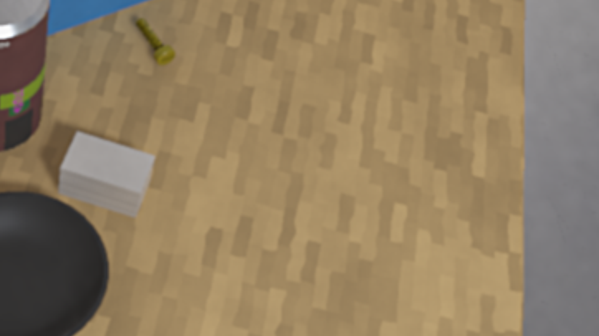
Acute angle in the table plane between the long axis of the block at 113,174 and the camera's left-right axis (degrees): 13
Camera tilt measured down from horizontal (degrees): 53
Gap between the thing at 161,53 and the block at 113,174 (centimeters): 9.3
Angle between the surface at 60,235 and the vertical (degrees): 52
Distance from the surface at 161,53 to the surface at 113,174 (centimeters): 12.0
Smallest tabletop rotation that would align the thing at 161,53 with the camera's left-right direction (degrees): 55
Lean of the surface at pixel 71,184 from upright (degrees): 0
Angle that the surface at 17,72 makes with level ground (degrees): 90
